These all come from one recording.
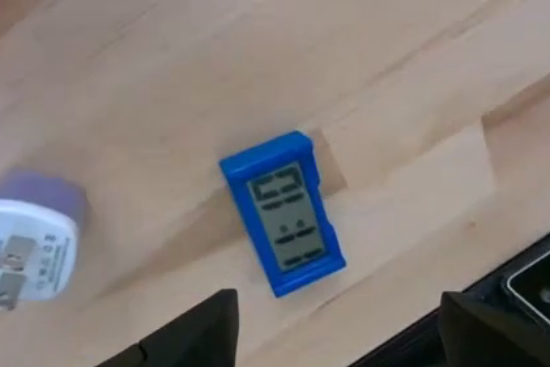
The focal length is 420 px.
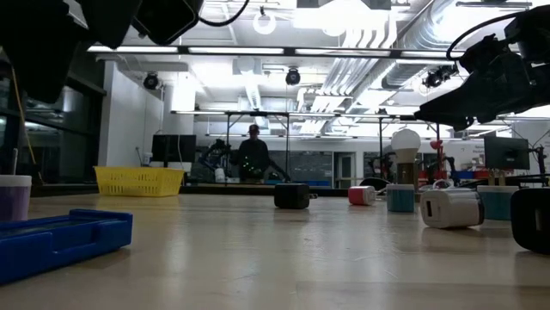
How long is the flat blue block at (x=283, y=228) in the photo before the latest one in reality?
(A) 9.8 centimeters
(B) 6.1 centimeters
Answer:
(B) 6.1 centimeters
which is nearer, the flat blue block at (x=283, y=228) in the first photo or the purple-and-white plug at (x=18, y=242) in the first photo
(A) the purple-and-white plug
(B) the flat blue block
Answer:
(A) the purple-and-white plug
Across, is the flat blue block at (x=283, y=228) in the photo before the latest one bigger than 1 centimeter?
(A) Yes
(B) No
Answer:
(A) Yes
